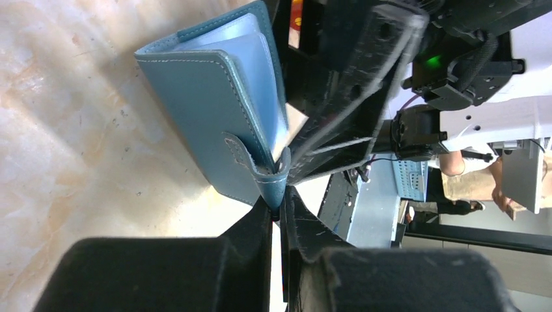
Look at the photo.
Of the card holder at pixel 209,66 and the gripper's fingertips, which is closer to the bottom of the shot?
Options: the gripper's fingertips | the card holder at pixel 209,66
the gripper's fingertips
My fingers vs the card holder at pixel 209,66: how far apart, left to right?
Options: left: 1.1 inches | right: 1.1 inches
left: 1.1 inches
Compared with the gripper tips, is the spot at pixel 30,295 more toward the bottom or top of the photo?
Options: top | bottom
bottom
